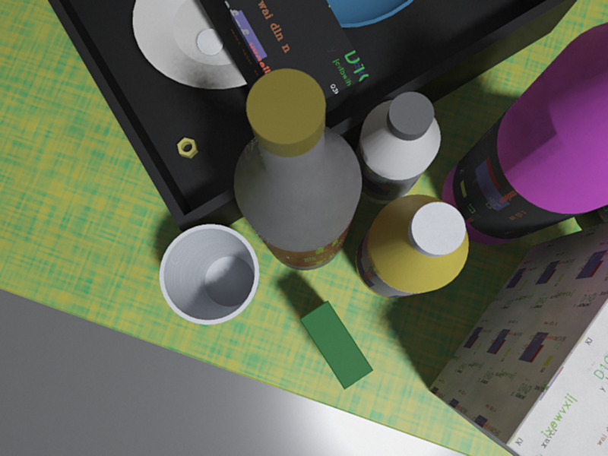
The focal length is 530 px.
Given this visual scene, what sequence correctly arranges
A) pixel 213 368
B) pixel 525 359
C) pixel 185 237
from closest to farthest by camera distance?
1. pixel 525 359
2. pixel 185 237
3. pixel 213 368

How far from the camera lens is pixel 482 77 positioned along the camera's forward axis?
1.692ft

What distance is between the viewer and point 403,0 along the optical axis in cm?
44.0

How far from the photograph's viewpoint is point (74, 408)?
1080 mm

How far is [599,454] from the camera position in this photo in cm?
27.1

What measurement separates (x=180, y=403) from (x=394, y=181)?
2.747 ft

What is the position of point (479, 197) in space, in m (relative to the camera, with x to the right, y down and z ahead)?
(0.133, -0.023, 0.397)

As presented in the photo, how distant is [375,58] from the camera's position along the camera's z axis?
1.702 ft

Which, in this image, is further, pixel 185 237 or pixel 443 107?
pixel 443 107

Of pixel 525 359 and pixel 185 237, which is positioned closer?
pixel 525 359

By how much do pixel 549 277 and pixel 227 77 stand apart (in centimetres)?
30.9

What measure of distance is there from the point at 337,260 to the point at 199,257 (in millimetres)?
127

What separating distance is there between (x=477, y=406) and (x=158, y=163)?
31.8cm

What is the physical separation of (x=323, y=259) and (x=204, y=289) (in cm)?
12.5

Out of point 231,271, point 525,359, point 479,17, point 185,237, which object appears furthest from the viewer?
point 479,17

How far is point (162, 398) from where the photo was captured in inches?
42.47

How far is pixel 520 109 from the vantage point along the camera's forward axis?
1.009 feet

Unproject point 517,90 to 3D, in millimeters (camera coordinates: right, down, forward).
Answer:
(208, -133, 513)

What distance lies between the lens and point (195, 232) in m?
0.40

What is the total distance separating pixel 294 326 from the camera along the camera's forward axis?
0.48m

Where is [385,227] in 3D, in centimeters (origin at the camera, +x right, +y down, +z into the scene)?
(5.3, 0.0, 34.2)

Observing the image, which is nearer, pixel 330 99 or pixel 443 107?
pixel 330 99

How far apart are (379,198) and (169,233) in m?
0.20
